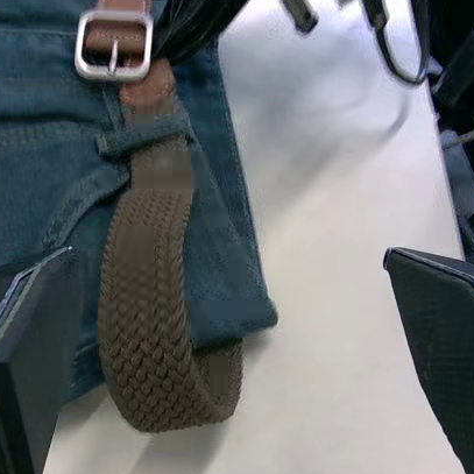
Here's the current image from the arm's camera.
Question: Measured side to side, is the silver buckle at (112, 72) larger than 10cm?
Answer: no

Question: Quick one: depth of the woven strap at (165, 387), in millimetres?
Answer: The woven strap at (165, 387) has a depth from the camera of 147mm.

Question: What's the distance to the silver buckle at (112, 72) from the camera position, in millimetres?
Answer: The distance between the lens and the silver buckle at (112, 72) is 239mm.

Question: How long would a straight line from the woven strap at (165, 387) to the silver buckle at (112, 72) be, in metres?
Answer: As the crow flies, the woven strap at (165, 387) to the silver buckle at (112, 72) is 0.166m.

